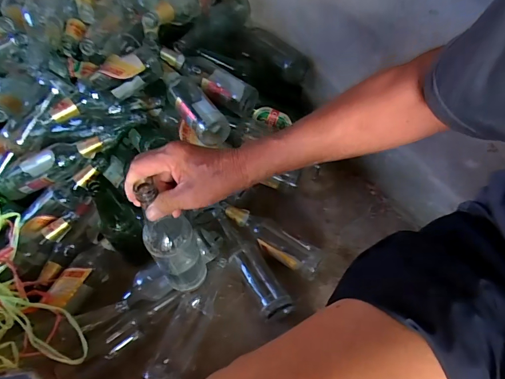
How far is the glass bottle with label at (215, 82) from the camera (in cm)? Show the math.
Edge pixels: (161, 48), (255, 107)
Real size ~ 25.3 cm
Apparent size = sqrt((255 - 161)**2 + (107 - 48)**2) = 111 px
Focal length ~ 360 px
Depth = focal length * real size / apparent size = 360 * 25.3 / 111 = 82.1 cm
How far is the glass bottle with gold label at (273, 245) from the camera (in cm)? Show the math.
Edge pixels: (224, 208), (318, 266)
Real size ~ 24.4 cm
Apparent size = sqrt((318 - 224)**2 + (266 - 208)**2) = 110 px
Depth = focal length * real size / apparent size = 360 * 24.4 / 110 = 79.9 cm
